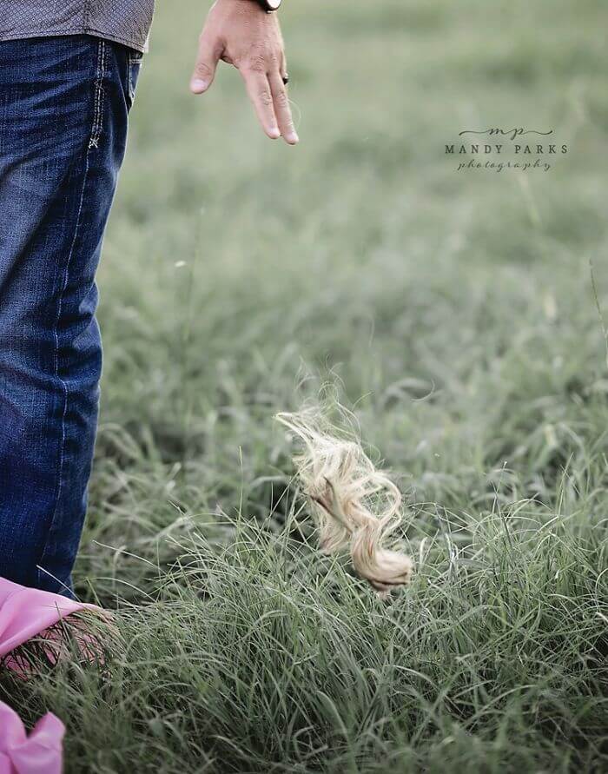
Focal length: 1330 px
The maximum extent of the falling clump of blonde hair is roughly 26 cm.
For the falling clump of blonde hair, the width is 11 cm.
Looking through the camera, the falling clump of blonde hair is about 171 cm away.
